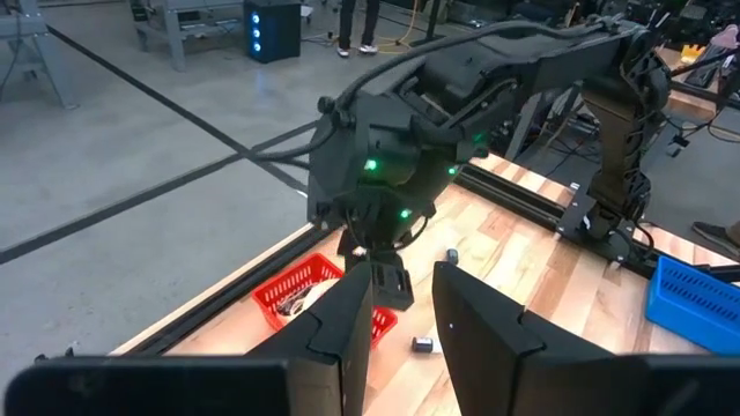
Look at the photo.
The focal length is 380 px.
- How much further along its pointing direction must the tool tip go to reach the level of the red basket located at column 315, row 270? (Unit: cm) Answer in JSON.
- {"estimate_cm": 36.5}
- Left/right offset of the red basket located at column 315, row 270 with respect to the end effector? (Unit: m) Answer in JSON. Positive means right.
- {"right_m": -0.091}
